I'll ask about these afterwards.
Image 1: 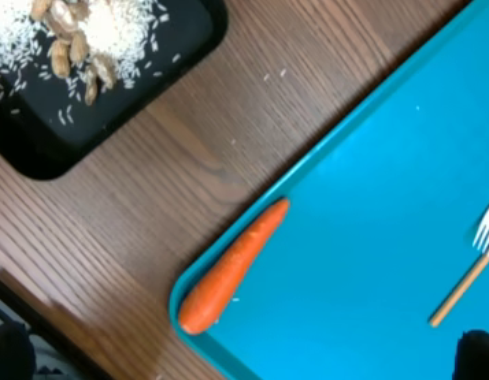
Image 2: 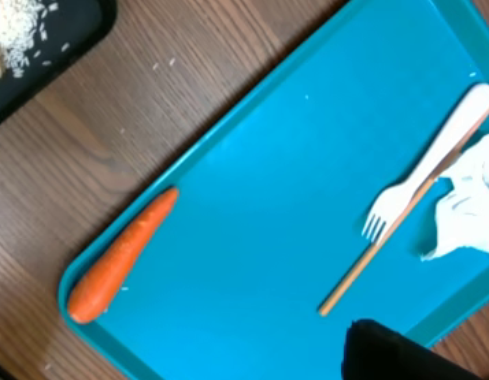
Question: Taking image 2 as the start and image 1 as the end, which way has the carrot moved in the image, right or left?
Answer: right

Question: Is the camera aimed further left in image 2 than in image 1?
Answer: no

